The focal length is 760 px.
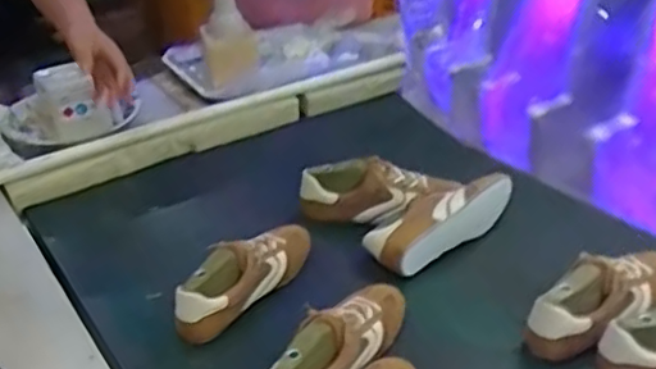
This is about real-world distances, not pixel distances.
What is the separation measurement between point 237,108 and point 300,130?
0.438ft

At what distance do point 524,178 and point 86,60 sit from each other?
716 mm

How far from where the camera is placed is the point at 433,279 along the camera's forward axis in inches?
42.77

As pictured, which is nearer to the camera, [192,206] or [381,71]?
[192,206]

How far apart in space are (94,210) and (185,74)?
0.424 metres

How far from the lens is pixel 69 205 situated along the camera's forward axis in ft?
4.204

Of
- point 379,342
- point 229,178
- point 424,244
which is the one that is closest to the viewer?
point 379,342

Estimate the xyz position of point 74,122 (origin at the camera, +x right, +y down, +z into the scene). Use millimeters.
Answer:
(-451, -111, 1326)

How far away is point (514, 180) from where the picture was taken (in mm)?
1194

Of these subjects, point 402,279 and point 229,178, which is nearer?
point 402,279

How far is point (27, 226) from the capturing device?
125.1 cm

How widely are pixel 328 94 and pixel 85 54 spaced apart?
20.90 inches

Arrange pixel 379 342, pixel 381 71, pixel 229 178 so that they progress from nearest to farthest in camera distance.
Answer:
1. pixel 379 342
2. pixel 229 178
3. pixel 381 71

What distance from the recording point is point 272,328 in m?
0.959

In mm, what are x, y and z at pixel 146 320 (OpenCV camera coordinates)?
(-250, 189, 1027)

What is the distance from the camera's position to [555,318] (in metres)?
0.913

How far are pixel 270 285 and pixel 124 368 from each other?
224 millimetres

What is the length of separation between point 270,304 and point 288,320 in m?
0.098

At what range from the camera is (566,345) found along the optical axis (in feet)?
3.029

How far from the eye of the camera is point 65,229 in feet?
4.009

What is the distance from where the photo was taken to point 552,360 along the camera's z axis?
3.053ft

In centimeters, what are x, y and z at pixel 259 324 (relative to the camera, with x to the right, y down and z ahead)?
(-9.1, 18.5, 99.1)

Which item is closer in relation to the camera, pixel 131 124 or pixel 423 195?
pixel 423 195
